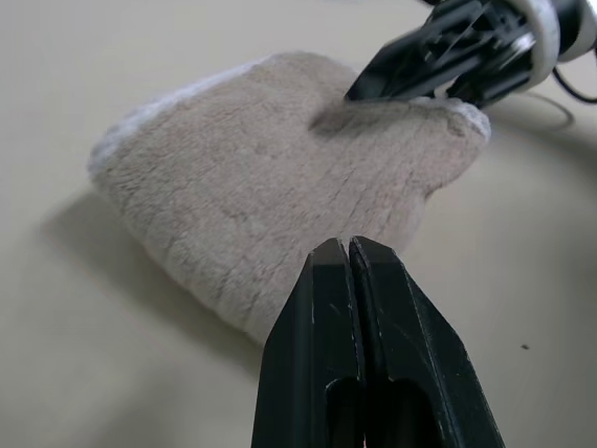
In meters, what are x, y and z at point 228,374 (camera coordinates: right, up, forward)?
(-0.024, -0.051, 0.142)

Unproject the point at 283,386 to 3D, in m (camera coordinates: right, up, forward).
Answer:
(-0.002, -0.023, 0.058)

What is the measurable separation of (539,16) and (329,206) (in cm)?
15.0

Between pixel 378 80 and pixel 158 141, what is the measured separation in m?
0.100

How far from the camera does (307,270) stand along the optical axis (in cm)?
7.8

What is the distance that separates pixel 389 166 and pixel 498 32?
0.087 m

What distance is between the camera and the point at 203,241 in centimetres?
14.3

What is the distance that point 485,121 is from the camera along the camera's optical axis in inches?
7.90

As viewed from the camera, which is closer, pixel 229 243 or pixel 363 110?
pixel 229 243

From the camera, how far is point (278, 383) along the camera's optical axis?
0.193ft

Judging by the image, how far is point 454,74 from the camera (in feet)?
0.622

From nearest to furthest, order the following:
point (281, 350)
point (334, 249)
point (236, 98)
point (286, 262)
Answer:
point (281, 350), point (334, 249), point (286, 262), point (236, 98)

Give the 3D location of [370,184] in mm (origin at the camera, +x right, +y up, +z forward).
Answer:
(29, 16, 167)

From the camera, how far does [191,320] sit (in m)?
0.153

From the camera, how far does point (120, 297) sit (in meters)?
0.159

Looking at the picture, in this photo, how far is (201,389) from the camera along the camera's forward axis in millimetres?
139

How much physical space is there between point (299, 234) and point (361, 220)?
0.085ft

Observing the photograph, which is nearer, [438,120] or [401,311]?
[401,311]

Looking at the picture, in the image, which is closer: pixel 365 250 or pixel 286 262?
pixel 365 250

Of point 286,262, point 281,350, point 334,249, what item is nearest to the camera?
point 281,350

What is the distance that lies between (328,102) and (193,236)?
3.86 inches

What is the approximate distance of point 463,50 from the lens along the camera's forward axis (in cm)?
18.6

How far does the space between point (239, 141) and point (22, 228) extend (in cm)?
10.5
